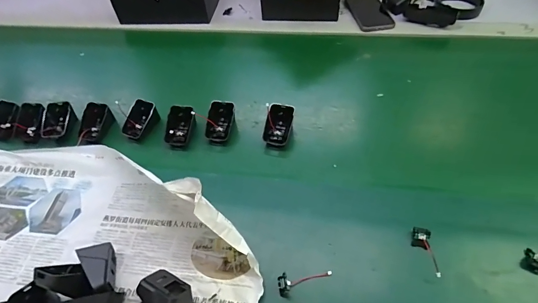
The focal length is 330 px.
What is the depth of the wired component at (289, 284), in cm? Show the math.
Edges: (279, 294), (331, 270)
Real span ≈ 7.0 cm
Span in the image = √((331 - 279)² + (294 - 270)²) = 57 px
Distance from the camera = focal length × real span / span in the image = 330 × 7.0 / 57 = 40.5 cm
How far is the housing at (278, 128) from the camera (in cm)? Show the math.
Edges: (281, 104), (275, 147)
Real span ≈ 7.4 cm
Span in the image = √((281 - 275)² + (147 - 104)²) = 43 px
Distance from the camera = focal length × real span / span in the image = 330 × 7.4 / 43 = 56.8 cm
